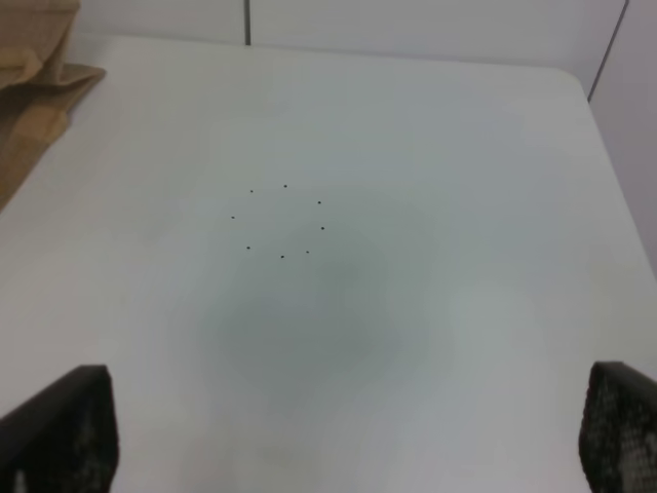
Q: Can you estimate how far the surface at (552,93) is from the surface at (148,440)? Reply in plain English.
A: The actual distance between the surface at (148,440) and the surface at (552,93) is close to 52.4 cm.
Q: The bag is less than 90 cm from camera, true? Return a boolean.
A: true
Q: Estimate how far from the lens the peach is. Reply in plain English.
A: This photo doesn't show any peach.
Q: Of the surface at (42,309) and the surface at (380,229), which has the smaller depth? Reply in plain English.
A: In the comparison between the surface at (42,309) and the surface at (380,229), the closer to the camera is the surface at (42,309).
